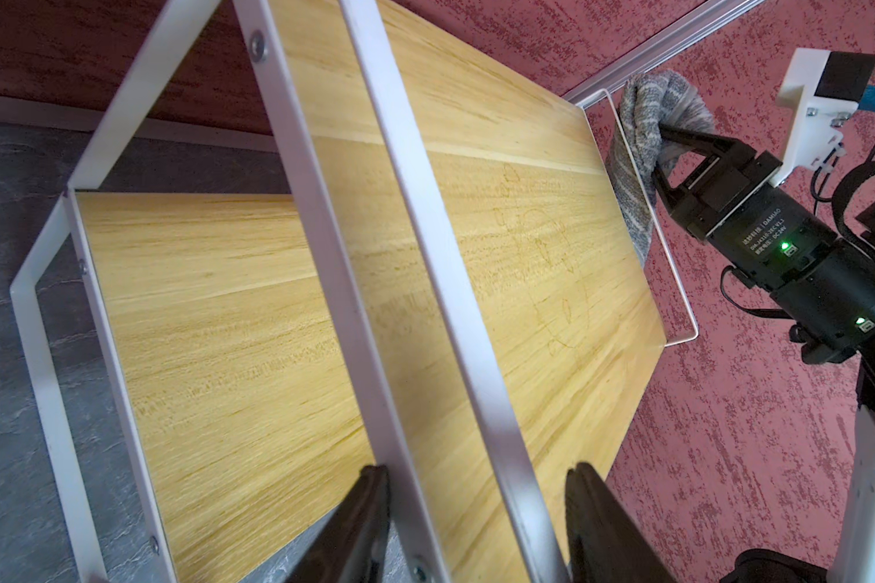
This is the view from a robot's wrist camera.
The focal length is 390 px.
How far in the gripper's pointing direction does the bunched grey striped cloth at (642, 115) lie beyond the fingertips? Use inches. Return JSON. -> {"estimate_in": 10.7}
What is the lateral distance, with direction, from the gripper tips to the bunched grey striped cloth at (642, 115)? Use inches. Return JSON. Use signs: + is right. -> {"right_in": 5.3}
